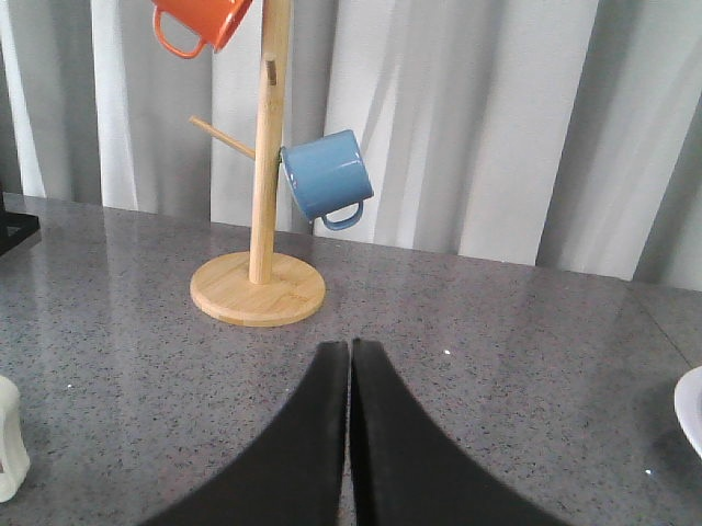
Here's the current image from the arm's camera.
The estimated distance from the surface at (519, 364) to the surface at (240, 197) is 0.407 m.
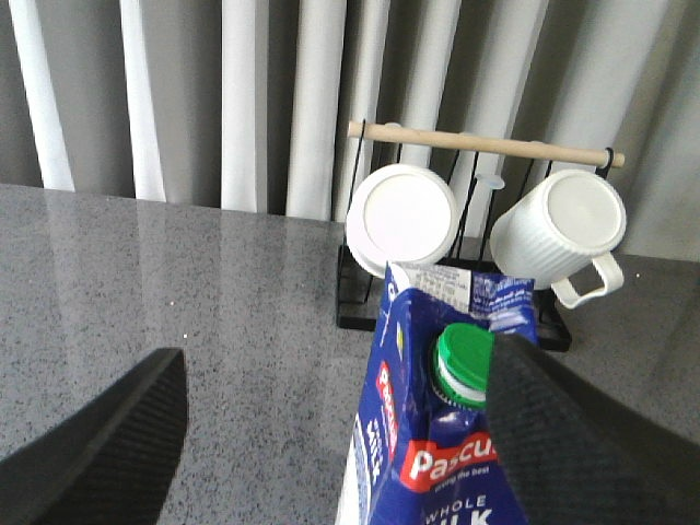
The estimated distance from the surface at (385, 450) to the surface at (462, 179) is 0.451 m.
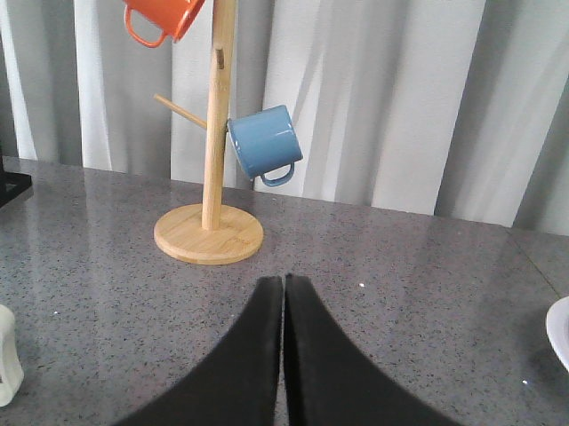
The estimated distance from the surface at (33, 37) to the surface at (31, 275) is 0.375 m.
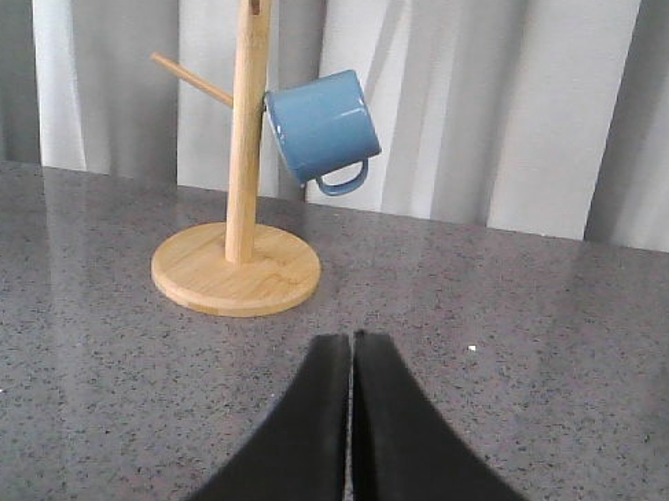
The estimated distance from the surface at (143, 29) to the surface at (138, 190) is 0.159 m.
